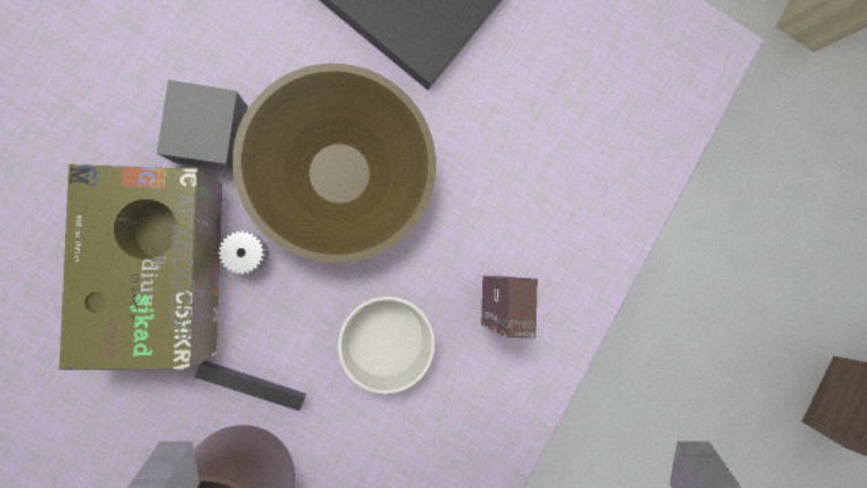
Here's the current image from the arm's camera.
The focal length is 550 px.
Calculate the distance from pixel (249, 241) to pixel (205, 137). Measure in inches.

~2.6 inches.

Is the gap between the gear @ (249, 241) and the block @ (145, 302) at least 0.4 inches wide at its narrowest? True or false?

False.

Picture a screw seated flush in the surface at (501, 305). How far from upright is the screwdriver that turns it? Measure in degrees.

~89 deg.

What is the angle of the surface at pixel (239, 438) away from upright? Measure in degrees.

~2 deg.

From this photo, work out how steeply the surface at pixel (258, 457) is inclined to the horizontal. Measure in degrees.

~89 deg.

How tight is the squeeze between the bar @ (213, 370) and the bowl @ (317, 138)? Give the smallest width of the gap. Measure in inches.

~3.4 inches.

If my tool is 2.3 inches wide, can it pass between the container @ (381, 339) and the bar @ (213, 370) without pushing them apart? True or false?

False.

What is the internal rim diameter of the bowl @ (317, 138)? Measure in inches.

~4.2 inches.

